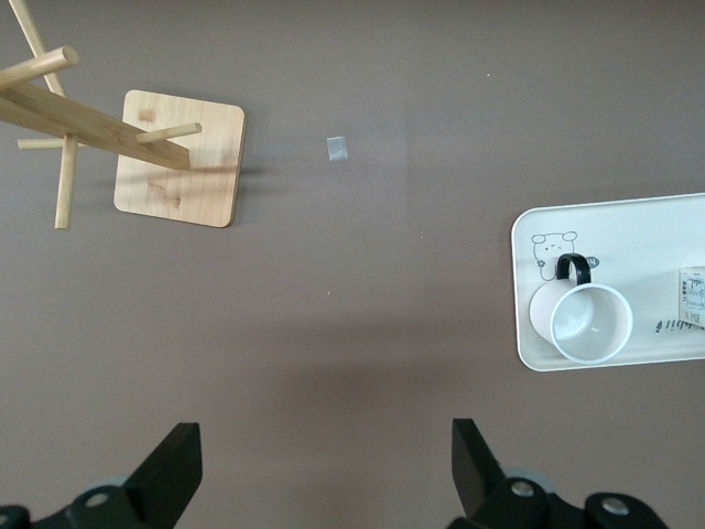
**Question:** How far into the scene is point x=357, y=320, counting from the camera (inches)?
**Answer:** 23

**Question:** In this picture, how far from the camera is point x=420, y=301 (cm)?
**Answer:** 58

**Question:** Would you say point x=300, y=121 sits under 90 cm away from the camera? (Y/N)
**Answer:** Y.

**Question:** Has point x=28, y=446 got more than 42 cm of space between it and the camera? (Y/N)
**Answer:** Y.

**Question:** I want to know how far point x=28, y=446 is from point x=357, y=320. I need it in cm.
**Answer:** 52

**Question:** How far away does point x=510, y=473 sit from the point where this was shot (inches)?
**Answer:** 23

